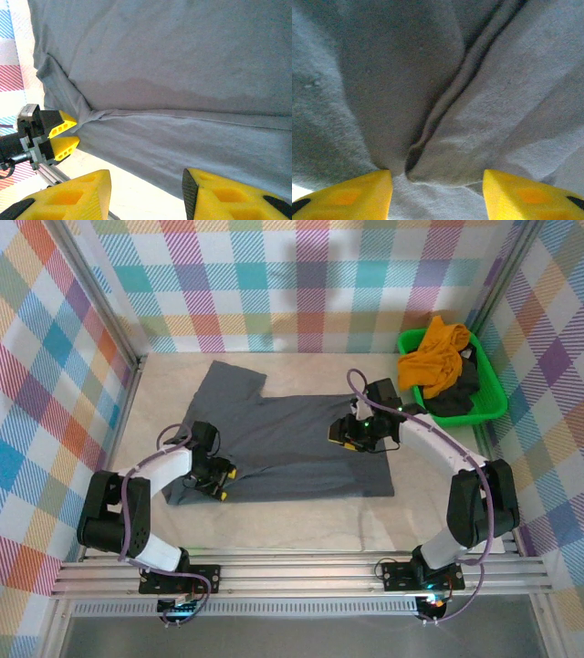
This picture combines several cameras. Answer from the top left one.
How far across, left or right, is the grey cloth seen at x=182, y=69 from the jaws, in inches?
Right 1.7 inches.
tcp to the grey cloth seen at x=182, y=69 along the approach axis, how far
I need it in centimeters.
13.8 centimeters.
